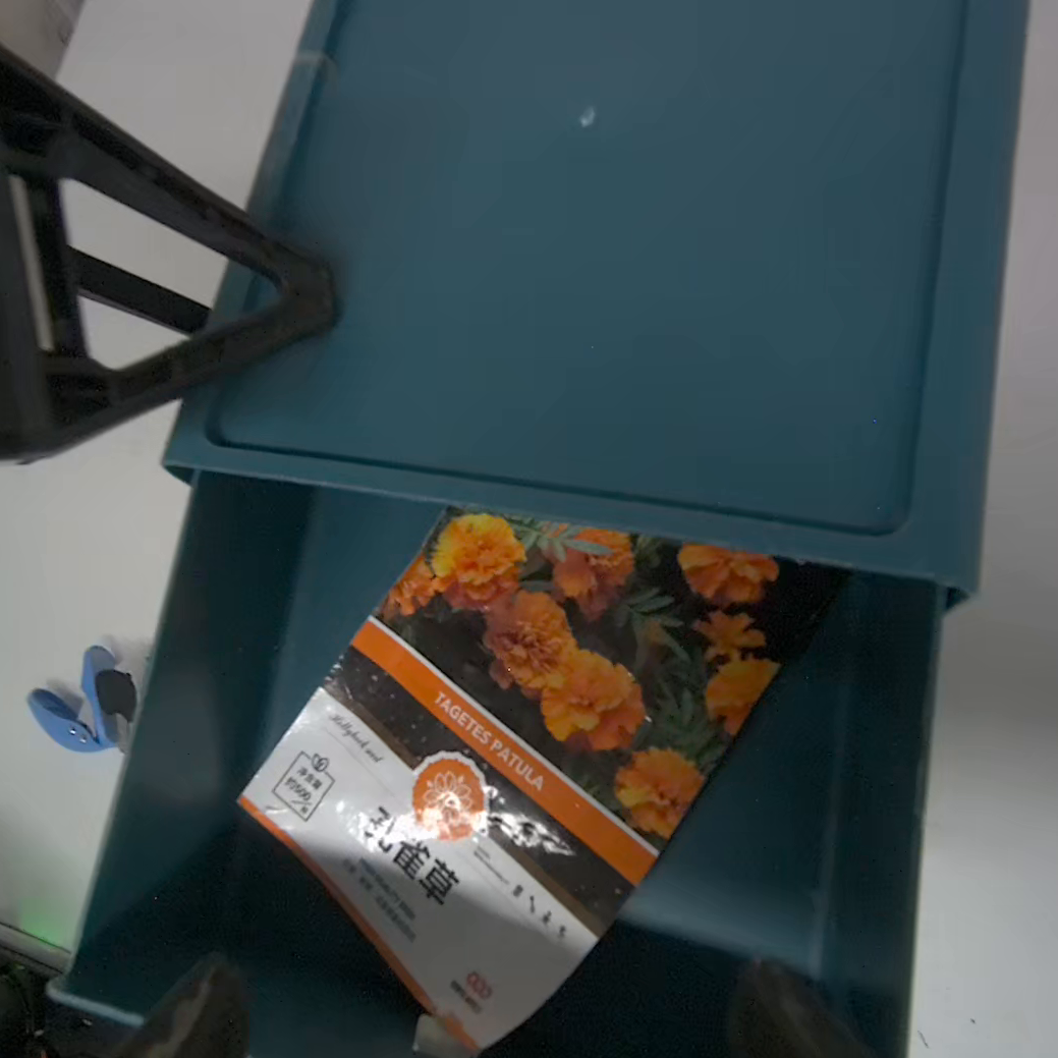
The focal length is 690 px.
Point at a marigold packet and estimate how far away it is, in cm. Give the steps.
Pixel: (480, 782)
Edge pixels: (378, 608), (678, 826)
Apparent span = √((678 - 378)² + (826 - 608)²) = 371 px
Actual span ≈ 10.9 cm
Depth = focal length · actual span / apparent span = 690 · 10.9 / 371 = 20.3 cm
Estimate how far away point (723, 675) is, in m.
0.193
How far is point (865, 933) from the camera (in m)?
0.164
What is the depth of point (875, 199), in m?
0.148
